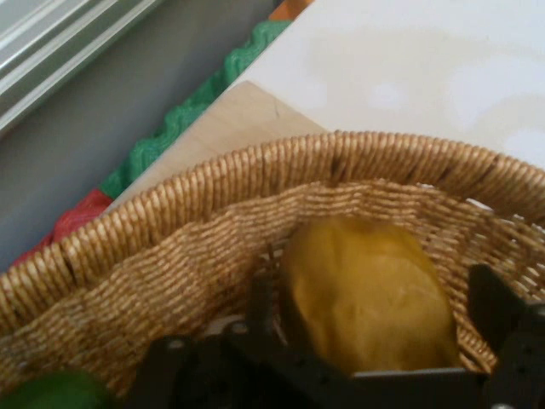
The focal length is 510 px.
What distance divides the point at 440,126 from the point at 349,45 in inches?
2.99

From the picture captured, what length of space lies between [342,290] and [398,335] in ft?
0.075

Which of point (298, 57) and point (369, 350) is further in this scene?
point (298, 57)

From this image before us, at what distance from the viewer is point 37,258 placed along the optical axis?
6.32 inches

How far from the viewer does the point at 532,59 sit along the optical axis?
1.064 feet

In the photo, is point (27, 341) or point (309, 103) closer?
point (27, 341)

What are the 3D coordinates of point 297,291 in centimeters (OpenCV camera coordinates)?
(0.9, 3.2, 18.7)

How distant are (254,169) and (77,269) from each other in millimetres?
68

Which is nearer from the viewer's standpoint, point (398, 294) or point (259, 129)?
point (398, 294)

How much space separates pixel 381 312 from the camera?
174mm

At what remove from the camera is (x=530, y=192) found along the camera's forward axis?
0.190m

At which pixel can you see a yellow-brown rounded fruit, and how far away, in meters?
(366, 290), 0.178 meters

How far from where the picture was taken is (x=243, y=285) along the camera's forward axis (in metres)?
0.216

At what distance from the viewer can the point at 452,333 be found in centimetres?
18.0

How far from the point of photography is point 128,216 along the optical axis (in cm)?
17.2

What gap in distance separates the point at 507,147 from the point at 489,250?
101 mm

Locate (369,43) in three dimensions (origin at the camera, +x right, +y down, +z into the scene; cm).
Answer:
(5.9, -9.9, 32.1)

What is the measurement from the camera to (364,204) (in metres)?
0.209
